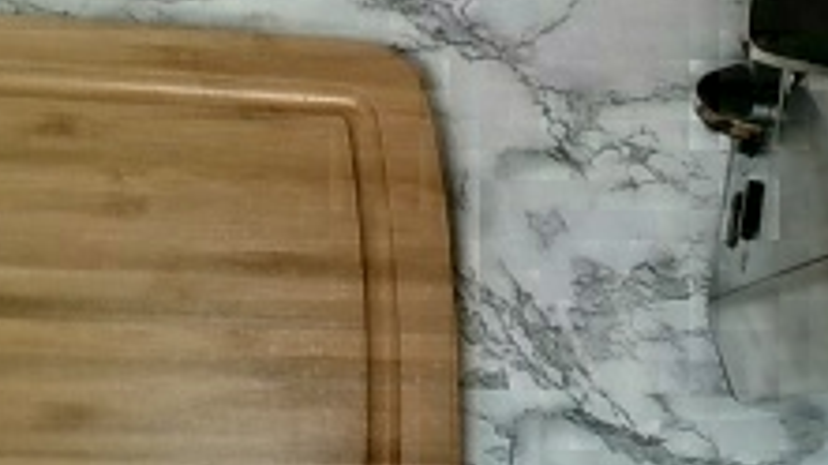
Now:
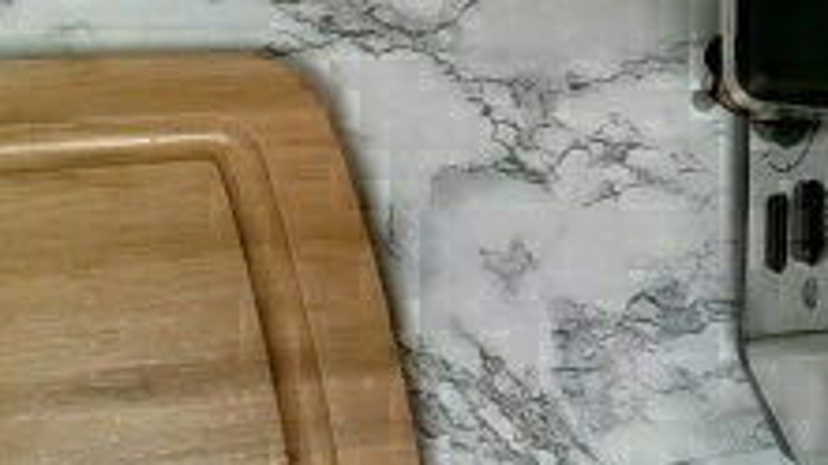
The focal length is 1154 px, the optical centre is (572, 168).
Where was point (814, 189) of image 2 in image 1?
[758, 186]
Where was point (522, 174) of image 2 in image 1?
[566, 161]
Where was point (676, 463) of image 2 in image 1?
[653, 394]
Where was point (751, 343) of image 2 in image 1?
[712, 301]
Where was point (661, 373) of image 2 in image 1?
[650, 325]
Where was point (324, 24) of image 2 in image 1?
[436, 33]
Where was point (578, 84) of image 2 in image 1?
[618, 100]
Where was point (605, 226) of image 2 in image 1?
[623, 209]
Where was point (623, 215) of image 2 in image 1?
[639, 202]
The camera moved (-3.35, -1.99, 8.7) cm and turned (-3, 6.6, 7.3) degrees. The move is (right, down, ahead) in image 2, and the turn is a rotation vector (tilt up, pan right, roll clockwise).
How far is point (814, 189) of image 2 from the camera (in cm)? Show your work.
Same point in image 1: (758, 186)
Lens distortion: small
With the camera's turn undone = (758, 186) rotated by (3, -6.6, -7.3) degrees = (621, 111)
Disparity in x = 621 - 814 = -193 px
Pixels from centre = 621 - 572 = 49 px
Depth = (focal length × move right - pixels from centre × move ahead) / disparity = (1154 × (-3.35) - 49 × 8.7) / (-193) = (-3865.9 - 426.3) / (-193) = -4292.2 / (-193) = 22.2 cm
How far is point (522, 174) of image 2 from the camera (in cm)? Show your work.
Same point in image 1: (566, 161)
Lens distortion: small
With the camera's turn undone = (566, 161) rotated by (3, -6.6, -7.3) degrees = (428, 110)
Disparity in x = 428 - 522 = -94 px
Pixels from centre = 428 - 572 = -144 px
Depth = (focal length × move right - pixels from centre × move ahead) / disparity = (1154 × (-3.35) - (-144) × 8.7) / (-94) = (-3865.9 - (-1252.8)) / (-94) = -2613.1 / (-94) = 27.8 cm
